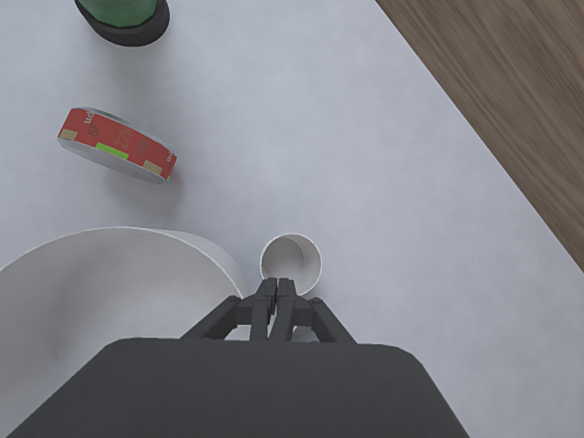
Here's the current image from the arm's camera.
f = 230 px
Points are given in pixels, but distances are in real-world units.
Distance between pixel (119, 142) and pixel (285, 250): 7 inches
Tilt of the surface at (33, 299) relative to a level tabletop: 90°
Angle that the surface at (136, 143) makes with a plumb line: 52°
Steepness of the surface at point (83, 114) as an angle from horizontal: 18°
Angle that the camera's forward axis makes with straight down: 12°
